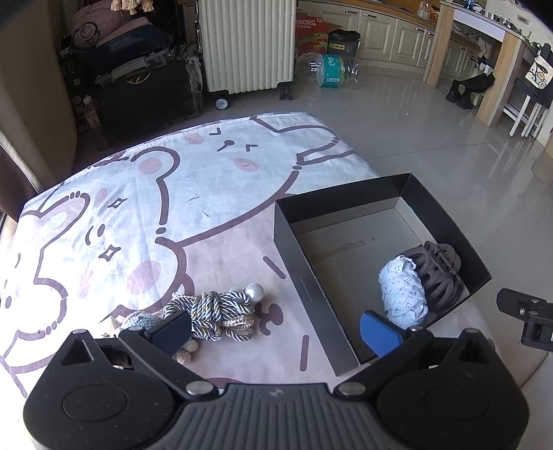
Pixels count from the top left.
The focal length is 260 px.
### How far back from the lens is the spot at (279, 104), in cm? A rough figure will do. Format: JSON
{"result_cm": 89}

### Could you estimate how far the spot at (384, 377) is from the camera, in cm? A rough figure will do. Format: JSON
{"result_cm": 6}

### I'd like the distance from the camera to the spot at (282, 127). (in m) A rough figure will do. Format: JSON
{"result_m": 0.47}

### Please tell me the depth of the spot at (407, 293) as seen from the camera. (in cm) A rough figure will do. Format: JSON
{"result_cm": 23}

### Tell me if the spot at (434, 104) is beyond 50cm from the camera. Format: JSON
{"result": true}

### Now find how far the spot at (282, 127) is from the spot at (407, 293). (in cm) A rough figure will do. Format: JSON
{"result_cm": 39}

